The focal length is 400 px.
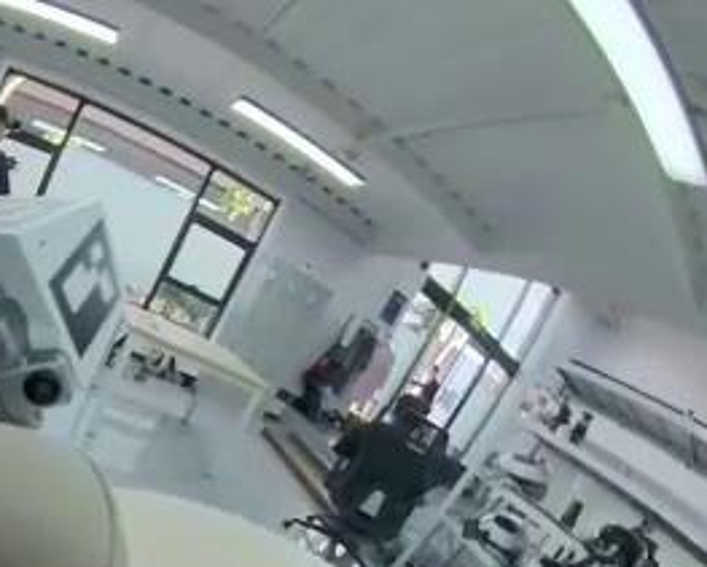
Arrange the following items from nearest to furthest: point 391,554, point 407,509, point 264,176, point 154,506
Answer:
point 154,506, point 407,509, point 391,554, point 264,176

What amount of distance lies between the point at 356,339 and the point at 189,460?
3.431 metres

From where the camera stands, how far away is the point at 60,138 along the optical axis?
154.66 inches

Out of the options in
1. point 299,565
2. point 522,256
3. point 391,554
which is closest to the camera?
point 299,565

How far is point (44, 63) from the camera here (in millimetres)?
3617

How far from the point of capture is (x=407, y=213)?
4.852m

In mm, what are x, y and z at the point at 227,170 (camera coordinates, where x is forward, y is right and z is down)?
(4939, -1402, -1406)

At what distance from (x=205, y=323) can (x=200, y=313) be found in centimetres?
16.5

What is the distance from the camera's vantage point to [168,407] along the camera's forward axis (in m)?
3.347

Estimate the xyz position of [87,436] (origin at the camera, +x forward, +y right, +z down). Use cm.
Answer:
(193.3, -154.4, 85.6)

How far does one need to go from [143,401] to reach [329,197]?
3.411 m

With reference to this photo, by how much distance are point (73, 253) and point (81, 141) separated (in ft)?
16.698

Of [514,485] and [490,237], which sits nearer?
[514,485]

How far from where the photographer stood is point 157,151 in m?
4.520

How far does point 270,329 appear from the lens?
191.72 inches

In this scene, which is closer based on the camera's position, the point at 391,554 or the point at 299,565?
the point at 299,565

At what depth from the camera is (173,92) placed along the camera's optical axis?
4.204m

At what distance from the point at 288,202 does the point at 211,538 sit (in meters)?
4.842

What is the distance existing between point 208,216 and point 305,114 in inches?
72.28

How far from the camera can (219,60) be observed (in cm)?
335.0

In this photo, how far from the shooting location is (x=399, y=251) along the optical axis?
17.407 feet

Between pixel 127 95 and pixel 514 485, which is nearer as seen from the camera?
pixel 514 485

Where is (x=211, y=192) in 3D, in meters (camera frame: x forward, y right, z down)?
(4.861, -1.597, -1.156)
